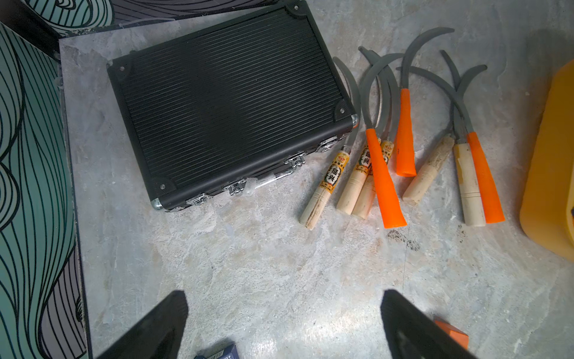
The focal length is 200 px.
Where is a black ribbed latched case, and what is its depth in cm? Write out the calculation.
Pixel: (229, 108)
Edge pixels: (130, 141), (337, 71)
Span in pixels = √((337 - 130)² + (141 - 71)²) = 219 px
Physical span ≈ 29.3 cm
Depth = focal length · physical span / span in pixels = 200 · 29.3 / 219 = 26.8 cm
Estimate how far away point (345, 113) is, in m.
0.276
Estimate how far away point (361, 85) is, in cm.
35.4
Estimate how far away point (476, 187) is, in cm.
32.0
